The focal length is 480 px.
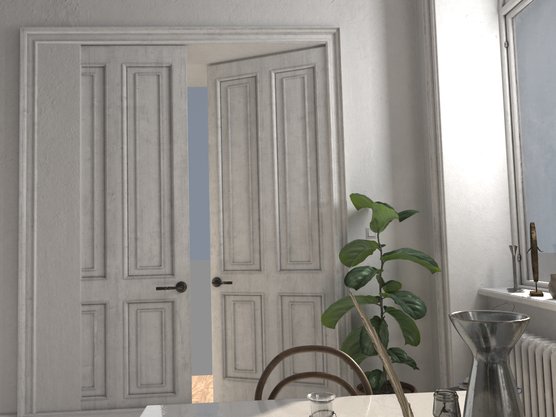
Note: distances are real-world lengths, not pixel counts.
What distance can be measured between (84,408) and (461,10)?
12.8 ft

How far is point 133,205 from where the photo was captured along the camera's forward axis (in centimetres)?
359

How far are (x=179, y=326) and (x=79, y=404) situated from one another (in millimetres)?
884

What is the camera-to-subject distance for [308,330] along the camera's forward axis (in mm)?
3679

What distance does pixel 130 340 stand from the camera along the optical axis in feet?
11.5

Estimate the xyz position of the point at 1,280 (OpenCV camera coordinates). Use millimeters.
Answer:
(-1985, 491, 3461)

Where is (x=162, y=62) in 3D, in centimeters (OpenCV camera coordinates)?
(-88, -114, 366)

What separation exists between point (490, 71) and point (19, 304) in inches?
146

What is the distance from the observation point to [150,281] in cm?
354

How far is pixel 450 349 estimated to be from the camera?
10.7 ft

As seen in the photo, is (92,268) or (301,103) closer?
(92,268)

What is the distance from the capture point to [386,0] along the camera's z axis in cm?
377

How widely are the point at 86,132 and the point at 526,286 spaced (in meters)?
3.29

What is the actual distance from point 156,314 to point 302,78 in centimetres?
213

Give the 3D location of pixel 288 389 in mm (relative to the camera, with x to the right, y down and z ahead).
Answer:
(77, 1355, 3688)

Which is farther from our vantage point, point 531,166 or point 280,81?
point 280,81

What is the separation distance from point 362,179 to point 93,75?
2179 mm

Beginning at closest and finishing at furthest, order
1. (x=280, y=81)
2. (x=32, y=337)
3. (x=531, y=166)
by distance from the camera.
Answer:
1. (x=531, y=166)
2. (x=32, y=337)
3. (x=280, y=81)

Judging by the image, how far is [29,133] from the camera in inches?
139

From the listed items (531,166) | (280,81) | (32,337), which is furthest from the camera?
(280,81)

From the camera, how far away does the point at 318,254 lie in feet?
12.1

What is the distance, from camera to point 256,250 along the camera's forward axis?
3857 millimetres

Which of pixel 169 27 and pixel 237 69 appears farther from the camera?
pixel 237 69
